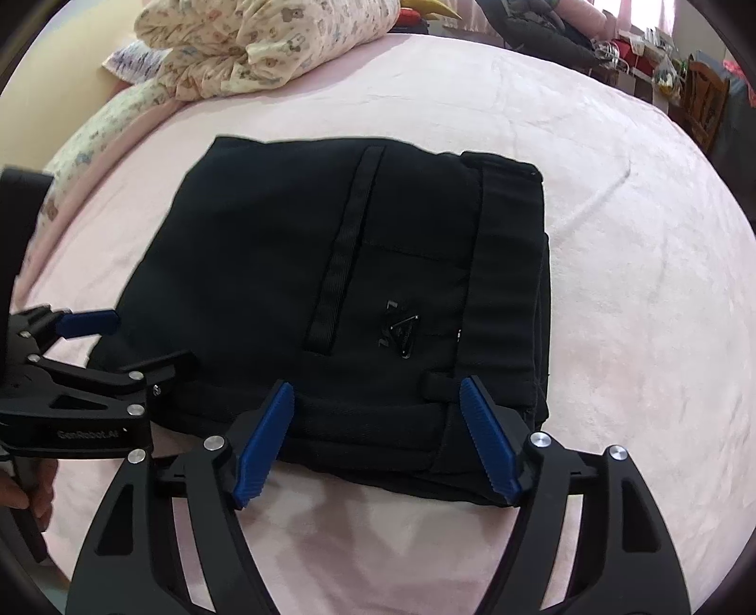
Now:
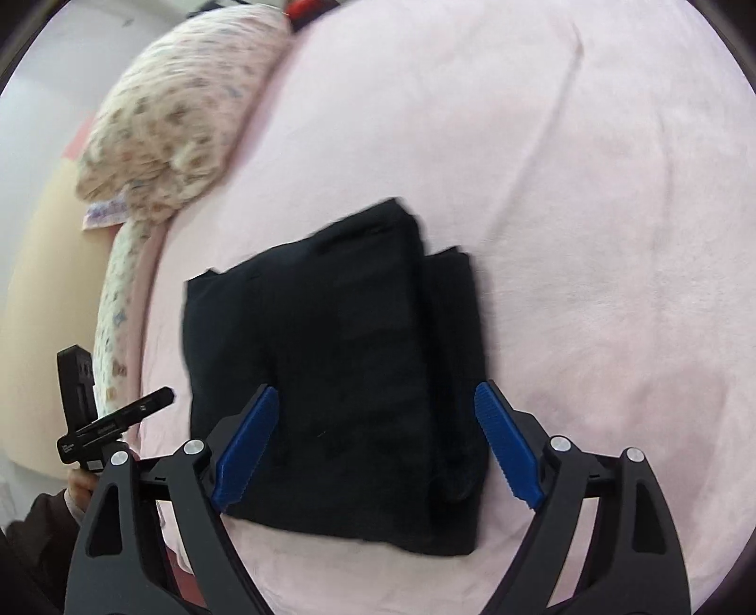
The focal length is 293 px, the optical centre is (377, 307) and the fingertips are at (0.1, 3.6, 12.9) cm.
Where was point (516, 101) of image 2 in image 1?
[578, 177]
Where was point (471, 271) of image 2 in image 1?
[547, 251]
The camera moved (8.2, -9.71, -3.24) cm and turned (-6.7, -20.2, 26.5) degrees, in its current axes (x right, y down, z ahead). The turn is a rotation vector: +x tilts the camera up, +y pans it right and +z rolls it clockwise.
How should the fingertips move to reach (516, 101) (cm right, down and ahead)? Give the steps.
In image 1: (578, 177)
Lens distortion: too large to triangulate
Depth by eye ≈ 17.3 cm
Right of the camera ≈ 11.3 cm
Down from the camera ≈ -16.7 cm
Offset = (right, down, depth) − fingertips = (11.3, -16.7, 17.3) − (0.1, 3.6, 12.9) = (11.2, -20.3, 4.4) cm
If I closed now, would that point be between the fingertips? no
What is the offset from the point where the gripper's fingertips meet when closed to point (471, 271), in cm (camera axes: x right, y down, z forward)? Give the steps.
In image 1: (547, 251)
Lens distortion: too large to triangulate
Depth by eye ≈ 15.4 cm
Right of the camera ≈ 5.2 cm
Down from the camera ≈ -2.0 cm
Offset = (right, down, depth) − fingertips = (5.2, -2.0, 15.4) − (0.1, 3.6, 12.9) = (5.1, -5.6, 2.5) cm
If I closed now, would that point be between the fingertips? no
